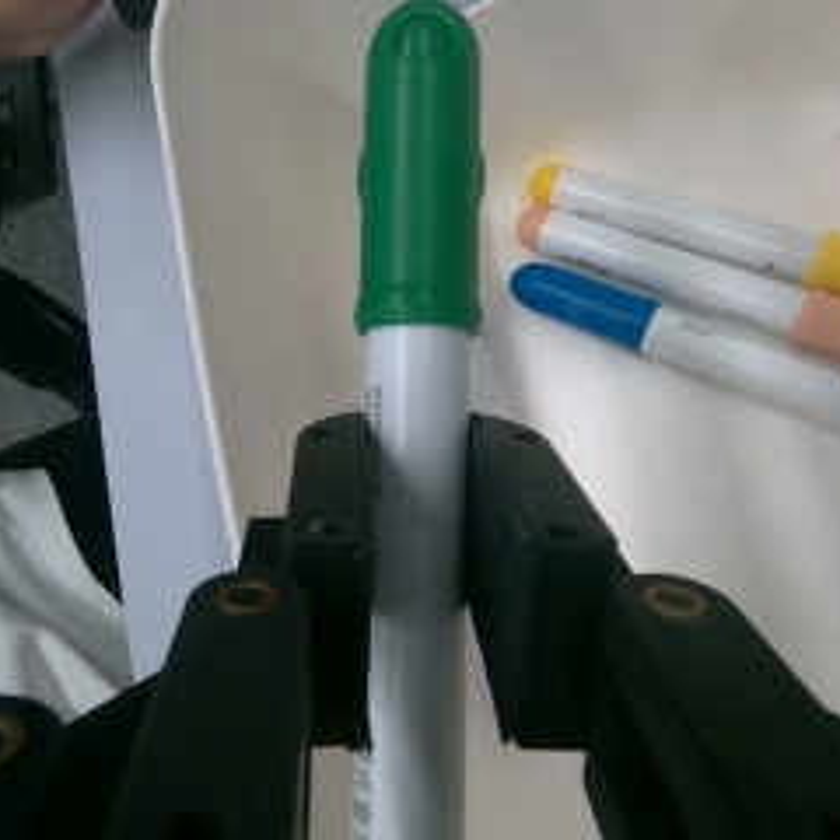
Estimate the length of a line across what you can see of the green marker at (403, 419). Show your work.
True size ≈ 1.3 cm
Edges: (369, 419), (467, 421)
Size in pixels = √((467 − 369)² + (421 − 419)²) = 98 px
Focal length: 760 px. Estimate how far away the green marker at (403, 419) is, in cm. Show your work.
Distance = focal length × true size / size in pixels = 760 × 1.3 / 98 = 10.1 cm
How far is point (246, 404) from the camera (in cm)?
14.0
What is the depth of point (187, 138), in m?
0.150
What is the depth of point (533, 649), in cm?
7.5
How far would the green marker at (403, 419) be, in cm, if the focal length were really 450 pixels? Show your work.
Distance = focal length × true size / size in pixels = 450 × 1.3 / 98 = 6.0 cm
